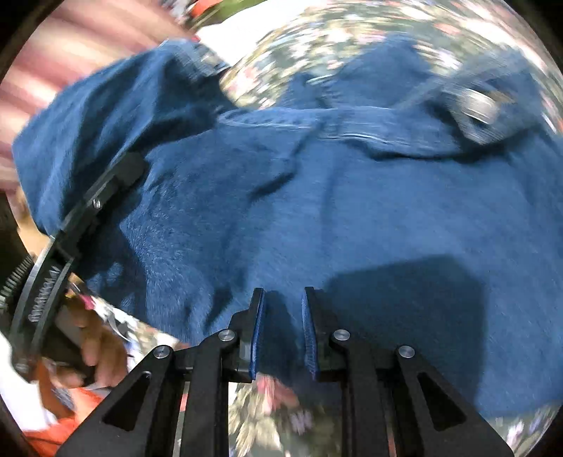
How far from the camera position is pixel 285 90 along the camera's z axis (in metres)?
0.228

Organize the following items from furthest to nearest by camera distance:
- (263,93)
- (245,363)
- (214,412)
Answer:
(263,93), (245,363), (214,412)

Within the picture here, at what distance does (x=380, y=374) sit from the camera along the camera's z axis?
0.197ft

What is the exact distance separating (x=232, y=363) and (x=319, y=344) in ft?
0.108

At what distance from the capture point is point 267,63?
9.24 inches

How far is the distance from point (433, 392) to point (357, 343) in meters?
0.036

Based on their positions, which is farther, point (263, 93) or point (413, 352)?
point (263, 93)

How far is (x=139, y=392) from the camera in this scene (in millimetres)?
44

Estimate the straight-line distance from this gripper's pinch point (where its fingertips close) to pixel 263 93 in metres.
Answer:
0.254

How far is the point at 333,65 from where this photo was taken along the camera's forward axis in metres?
0.198

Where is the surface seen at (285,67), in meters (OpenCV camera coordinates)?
(0.002, -0.229, 0.225)

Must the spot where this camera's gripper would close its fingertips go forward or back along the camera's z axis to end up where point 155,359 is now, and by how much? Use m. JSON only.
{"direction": "back", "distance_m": 0.072}

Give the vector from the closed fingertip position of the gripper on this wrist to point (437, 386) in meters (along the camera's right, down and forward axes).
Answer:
(0.048, 0.011, -0.087)

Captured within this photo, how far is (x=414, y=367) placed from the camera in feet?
0.171

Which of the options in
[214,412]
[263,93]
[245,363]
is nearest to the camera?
[214,412]

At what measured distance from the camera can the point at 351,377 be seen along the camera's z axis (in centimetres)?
5.4

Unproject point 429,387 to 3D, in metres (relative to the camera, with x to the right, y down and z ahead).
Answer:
(0.047, 0.048, 0.045)

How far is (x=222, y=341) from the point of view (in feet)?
0.233

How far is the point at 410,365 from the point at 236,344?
6.3 centimetres

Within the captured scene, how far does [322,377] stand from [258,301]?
0.047 meters

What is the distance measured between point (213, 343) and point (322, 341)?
41 mm

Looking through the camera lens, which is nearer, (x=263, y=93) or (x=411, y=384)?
(x=411, y=384)

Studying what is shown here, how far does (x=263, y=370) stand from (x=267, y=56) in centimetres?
36.5

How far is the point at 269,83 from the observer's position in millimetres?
237

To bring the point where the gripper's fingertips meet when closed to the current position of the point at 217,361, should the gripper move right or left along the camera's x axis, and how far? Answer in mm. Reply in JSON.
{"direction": "left", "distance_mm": 23}

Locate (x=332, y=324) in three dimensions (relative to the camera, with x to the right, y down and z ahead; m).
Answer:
(0.021, 0.037, 0.085)
